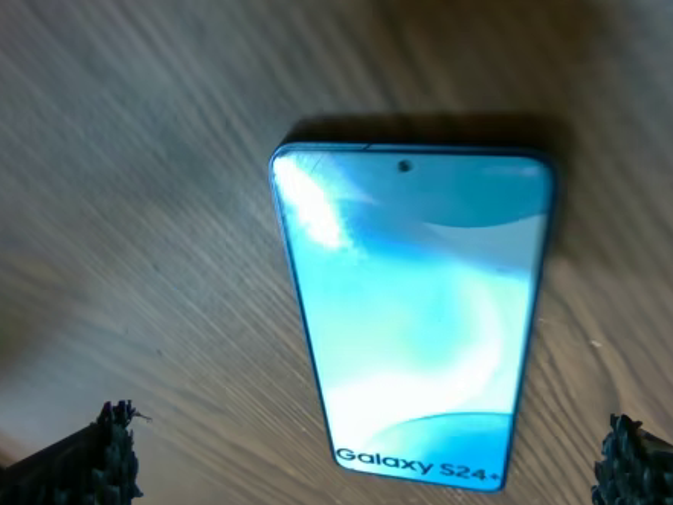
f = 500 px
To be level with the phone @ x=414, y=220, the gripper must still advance 2.3 inches.
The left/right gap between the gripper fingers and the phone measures 0.5 inches to the right.
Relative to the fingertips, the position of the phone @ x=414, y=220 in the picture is higher.
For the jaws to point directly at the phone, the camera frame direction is up.
